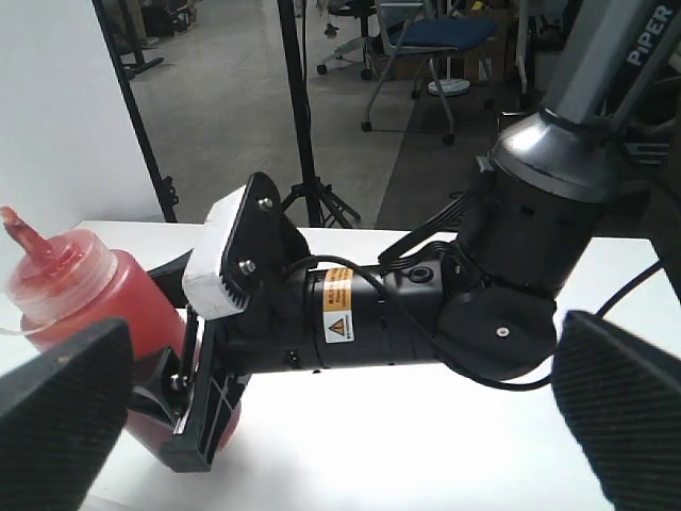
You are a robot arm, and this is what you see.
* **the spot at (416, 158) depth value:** 243 centimeters.
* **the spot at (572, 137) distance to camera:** 20 centimeters.
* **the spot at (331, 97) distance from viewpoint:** 318 centimeters.
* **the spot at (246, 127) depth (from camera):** 292 centimeters.
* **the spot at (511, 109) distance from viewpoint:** 277 centimeters.
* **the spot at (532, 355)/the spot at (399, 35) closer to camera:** The spot at (532, 355).
